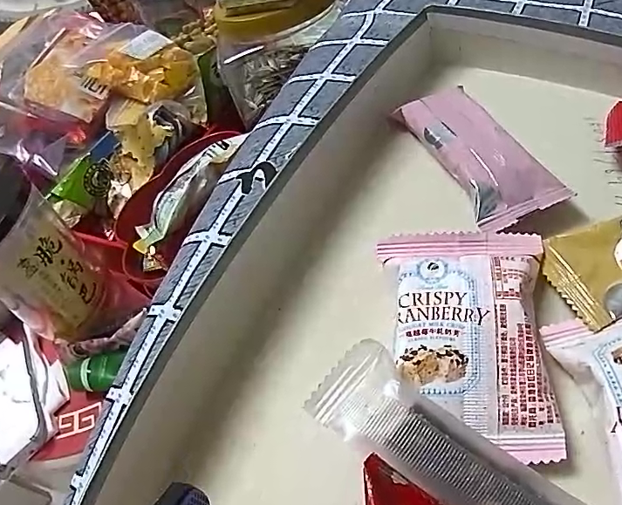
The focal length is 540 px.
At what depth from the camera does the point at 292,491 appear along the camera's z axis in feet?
0.515

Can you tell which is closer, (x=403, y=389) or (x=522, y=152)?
(x=403, y=389)

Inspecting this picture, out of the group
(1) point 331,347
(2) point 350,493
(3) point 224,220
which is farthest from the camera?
(3) point 224,220

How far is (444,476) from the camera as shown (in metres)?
0.124

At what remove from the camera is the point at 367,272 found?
0.651 ft

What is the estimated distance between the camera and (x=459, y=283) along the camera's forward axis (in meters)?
0.160

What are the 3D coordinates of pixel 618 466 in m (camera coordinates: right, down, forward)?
(0.079, 0.055, 0.115)

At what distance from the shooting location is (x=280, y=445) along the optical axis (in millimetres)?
168

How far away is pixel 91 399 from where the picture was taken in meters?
0.443

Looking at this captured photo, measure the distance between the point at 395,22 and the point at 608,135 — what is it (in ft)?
0.525

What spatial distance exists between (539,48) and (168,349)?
21.5cm

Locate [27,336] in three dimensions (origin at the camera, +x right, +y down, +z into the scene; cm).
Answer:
(-30.3, 7.3, 50.5)

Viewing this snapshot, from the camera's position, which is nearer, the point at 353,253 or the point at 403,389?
the point at 403,389

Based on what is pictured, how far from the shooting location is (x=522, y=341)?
0.146m

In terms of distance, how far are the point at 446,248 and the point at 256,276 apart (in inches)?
2.64

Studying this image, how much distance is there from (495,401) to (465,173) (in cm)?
9.3

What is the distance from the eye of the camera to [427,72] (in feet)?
0.860
